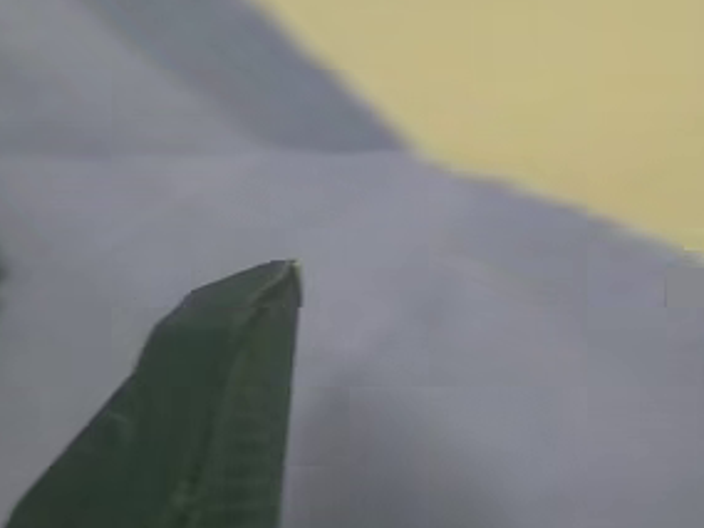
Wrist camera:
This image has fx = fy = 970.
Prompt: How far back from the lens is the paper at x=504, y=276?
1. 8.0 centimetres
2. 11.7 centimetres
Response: 2. 11.7 centimetres

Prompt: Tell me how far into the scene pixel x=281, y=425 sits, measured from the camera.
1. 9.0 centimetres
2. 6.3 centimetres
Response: 1. 9.0 centimetres

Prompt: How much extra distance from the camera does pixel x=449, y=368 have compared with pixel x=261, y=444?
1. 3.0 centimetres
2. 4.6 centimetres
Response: 1. 3.0 centimetres

